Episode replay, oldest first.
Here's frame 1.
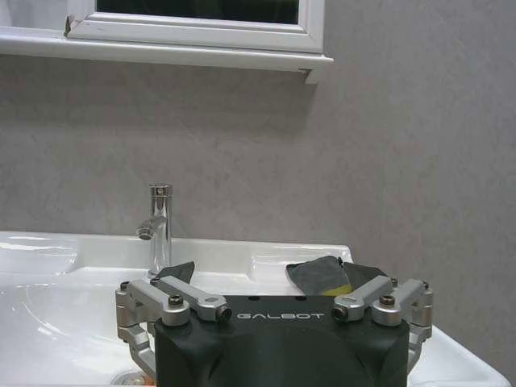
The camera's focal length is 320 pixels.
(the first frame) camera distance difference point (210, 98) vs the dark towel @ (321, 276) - 0.11 metres.
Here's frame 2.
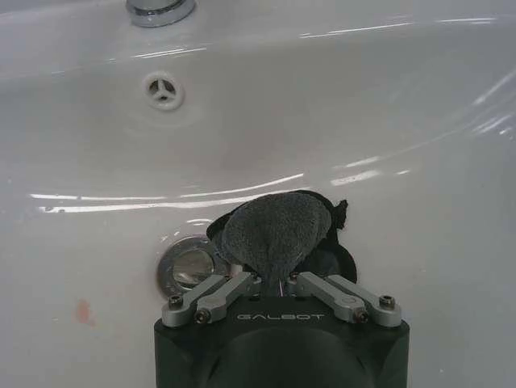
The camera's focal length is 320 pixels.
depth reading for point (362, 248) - 0.24 metres.
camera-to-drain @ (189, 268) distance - 0.24 metres.
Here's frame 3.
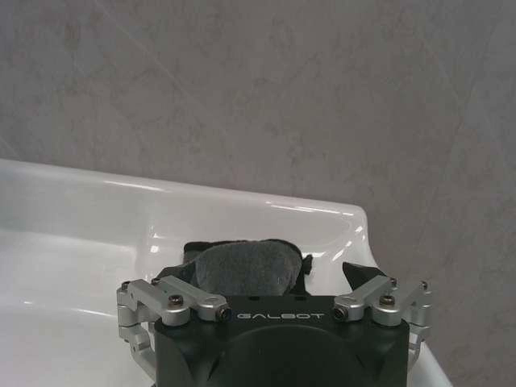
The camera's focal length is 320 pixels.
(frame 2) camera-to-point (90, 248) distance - 0.27 metres.
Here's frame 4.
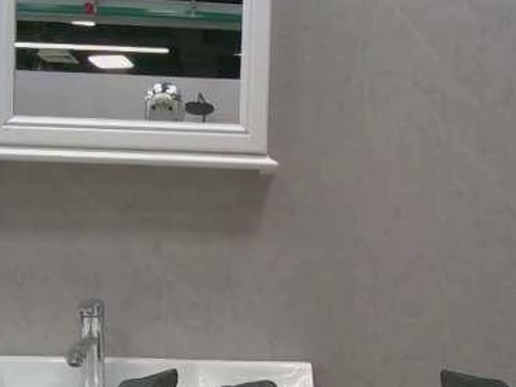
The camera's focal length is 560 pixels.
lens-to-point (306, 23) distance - 1.08 metres.
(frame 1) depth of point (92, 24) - 0.57 metres.
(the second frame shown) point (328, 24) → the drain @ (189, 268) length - 0.19 metres.
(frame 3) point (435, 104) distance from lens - 0.29 metres.
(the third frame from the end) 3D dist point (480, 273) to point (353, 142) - 0.13 metres.
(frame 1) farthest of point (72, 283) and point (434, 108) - Point (434, 108).
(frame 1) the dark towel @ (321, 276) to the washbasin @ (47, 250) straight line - 0.57 metres.
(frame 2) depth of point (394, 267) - 0.24 metres.
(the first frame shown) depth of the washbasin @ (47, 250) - 0.65 metres.
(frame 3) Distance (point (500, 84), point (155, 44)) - 0.32 metres.
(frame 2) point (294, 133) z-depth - 0.25 metres.
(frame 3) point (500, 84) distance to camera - 0.29 metres.
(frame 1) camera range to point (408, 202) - 0.71 metres.
